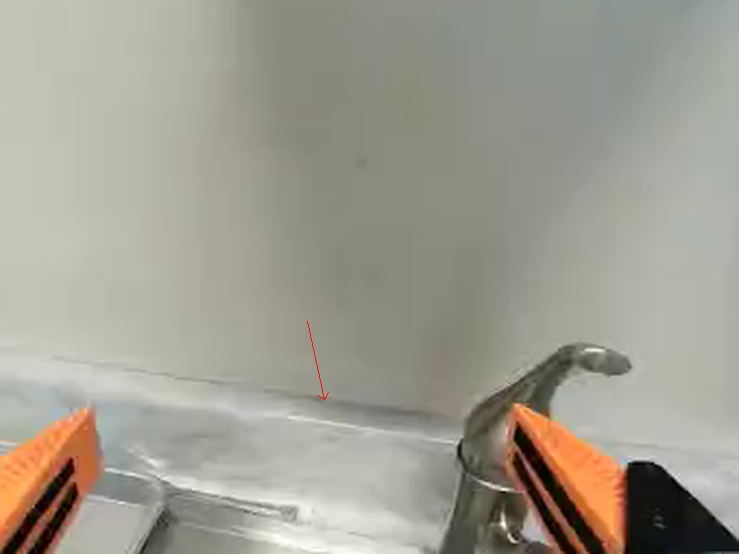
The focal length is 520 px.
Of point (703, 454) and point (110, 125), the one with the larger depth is point (703, 454).
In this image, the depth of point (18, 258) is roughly 40.6 centimetres.
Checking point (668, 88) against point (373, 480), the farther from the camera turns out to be point (373, 480).
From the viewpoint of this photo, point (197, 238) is 38.3 centimetres away.
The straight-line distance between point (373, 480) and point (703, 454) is 25.0 centimetres.
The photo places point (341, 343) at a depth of 41.1 centimetres.
